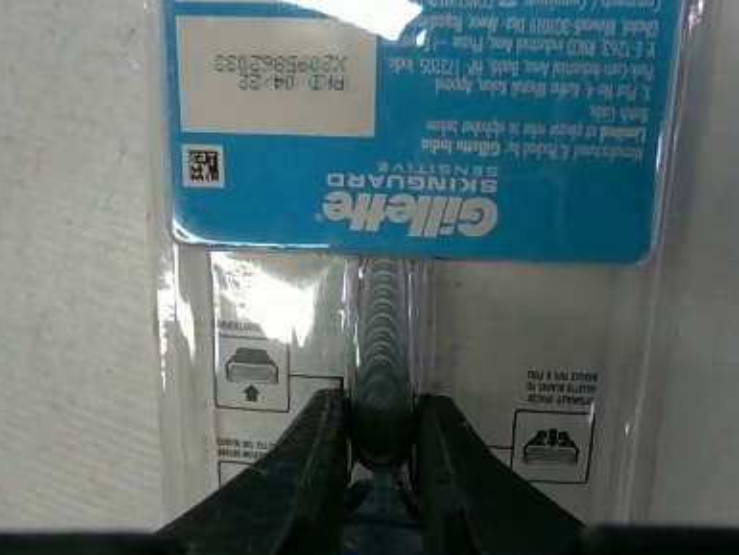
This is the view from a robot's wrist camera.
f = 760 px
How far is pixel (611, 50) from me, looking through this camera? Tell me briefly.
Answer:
The range from the camera to pixel (611, 50) is 114 mm.
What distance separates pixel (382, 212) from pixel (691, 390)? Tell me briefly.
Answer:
The estimated distance from pixel (691, 390) to pixel (382, 212) is 75 mm.
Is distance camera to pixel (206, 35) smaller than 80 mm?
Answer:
No
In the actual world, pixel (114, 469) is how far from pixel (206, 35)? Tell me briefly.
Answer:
The distance of pixel (114, 469) from pixel (206, 35) is about 106 mm.
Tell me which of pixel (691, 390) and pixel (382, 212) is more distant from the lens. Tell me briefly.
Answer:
Of the pair pixel (691, 390) and pixel (382, 212), the one farther out is pixel (691, 390).
